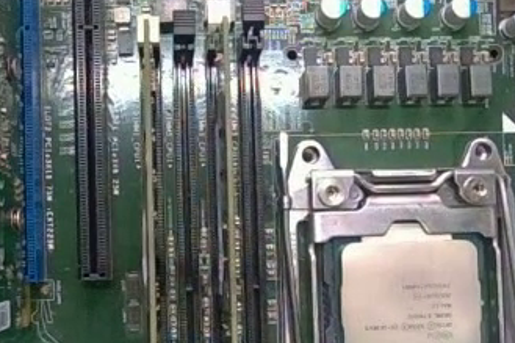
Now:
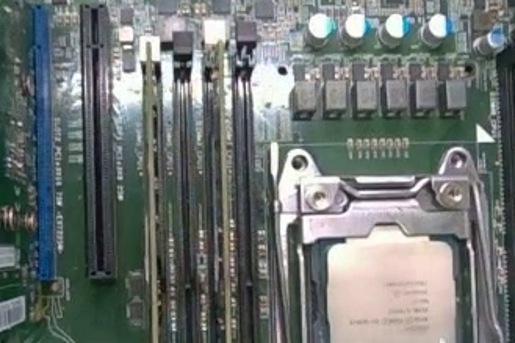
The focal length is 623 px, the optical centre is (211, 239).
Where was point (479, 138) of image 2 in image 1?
[505, 128]
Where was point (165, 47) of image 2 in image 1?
[164, 29]
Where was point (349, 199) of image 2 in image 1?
[365, 194]
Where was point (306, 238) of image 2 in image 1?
[317, 237]
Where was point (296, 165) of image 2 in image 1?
[307, 157]
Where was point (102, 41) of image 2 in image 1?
[96, 22]
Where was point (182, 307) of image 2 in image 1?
[183, 312]
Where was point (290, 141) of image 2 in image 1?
[300, 131]
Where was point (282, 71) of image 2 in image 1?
[292, 55]
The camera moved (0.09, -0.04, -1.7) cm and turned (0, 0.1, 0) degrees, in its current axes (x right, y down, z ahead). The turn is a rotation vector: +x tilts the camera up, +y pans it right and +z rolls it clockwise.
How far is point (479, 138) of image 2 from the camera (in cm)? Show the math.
Same point in image 1: (505, 128)
Lens distortion: small
Corrected for the turn = (505, 128) rotated by (0, -0.1, 0) degrees = (504, 128)
Shift in x = 504 − 479 = 25 px
Pixels from centre = 504 − 211 = 293 px
Depth = (focal length × move right − pixels from centre × move ahead) / shift = (623 × 0.09 − 293 × (-1.7)) / 25 = (56.07 − (-498.1)) / 25 = 554.17 / 25 = 22.2 cm
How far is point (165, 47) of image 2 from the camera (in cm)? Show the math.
Same point in image 1: (164, 29)
Lens distortion: small
Corrected for the turn = (164, 29) rotated by (0, -0.1, 0) degrees = (163, 29)
Shift in y = 29 − 47 = -18 px
Pixels from centre = 29 − 239 = -210 px
Depth = (focal length × move down − pixels from centre × move ahead) / shift = (623 × (-0.04) − (-210) × (-1.7)) / (-18) = (-24.92 − 357) / (-18) = -381.92 / (-18) = 21.2 cm
